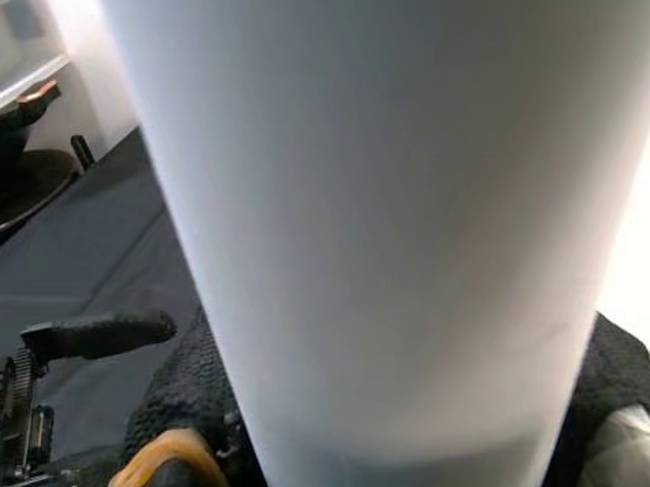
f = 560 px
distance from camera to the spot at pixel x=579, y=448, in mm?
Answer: It's roughly 66mm from the lens.
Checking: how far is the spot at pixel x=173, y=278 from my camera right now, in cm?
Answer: Roughly 44.9cm.
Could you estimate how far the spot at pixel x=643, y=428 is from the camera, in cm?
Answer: 6.3cm, roughly.
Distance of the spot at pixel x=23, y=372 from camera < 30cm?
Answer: yes
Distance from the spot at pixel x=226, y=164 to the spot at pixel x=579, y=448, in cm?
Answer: Estimated: 5.3cm.
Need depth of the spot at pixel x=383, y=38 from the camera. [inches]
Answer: The depth is 1.6in.
